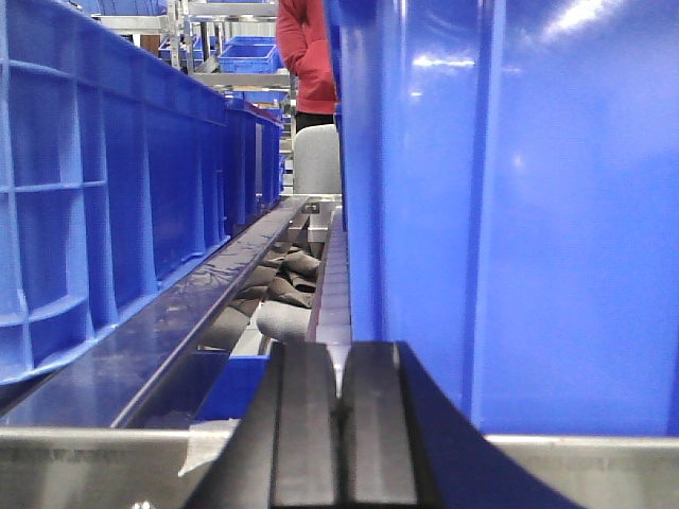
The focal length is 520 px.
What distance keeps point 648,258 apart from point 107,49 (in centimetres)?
27.5

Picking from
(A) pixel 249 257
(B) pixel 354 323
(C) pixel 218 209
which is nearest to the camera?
(B) pixel 354 323

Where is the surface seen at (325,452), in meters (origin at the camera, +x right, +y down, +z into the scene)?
(-0.002, 0.031, 0.077)

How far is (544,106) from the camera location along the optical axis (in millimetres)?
166

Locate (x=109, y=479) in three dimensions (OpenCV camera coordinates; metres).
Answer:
(-0.084, 0.089, 0.193)

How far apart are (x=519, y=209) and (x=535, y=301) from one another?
0.033m

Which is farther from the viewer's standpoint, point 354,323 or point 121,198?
point 121,198

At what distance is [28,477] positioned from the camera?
0.633 feet

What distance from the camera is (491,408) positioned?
19.8 centimetres

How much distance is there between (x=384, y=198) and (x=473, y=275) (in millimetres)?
41

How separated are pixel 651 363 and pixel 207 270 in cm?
29.2

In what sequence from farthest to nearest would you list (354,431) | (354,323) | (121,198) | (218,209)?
1. (218,209)
2. (121,198)
3. (354,323)
4. (354,431)

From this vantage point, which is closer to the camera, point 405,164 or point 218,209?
point 405,164

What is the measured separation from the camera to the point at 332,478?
0.072 m

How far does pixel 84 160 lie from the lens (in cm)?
26.7

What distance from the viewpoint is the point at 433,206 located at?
0.180 meters

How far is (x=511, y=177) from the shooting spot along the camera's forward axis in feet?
0.568

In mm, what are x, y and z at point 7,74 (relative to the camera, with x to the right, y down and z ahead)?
(-132, -65, 210)

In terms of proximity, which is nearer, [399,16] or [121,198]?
[399,16]

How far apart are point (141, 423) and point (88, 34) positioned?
190 millimetres

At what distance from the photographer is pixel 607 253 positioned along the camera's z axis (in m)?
0.177

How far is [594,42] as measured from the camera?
0.161m

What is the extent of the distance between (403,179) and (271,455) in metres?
0.120
